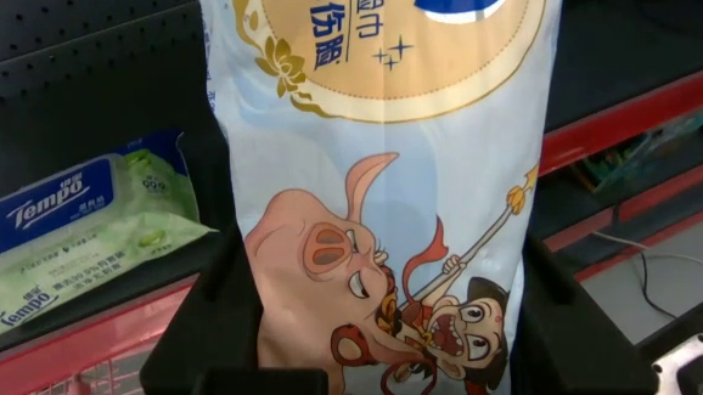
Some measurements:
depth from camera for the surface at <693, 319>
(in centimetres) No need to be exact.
42 cm
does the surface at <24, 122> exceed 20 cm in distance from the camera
yes
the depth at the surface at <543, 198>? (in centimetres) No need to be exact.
80 cm
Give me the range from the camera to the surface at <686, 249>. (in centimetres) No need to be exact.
121 cm
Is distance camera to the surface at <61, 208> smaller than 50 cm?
yes
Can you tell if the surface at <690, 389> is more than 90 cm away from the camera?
no
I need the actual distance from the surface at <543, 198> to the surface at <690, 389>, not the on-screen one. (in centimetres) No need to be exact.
47 cm
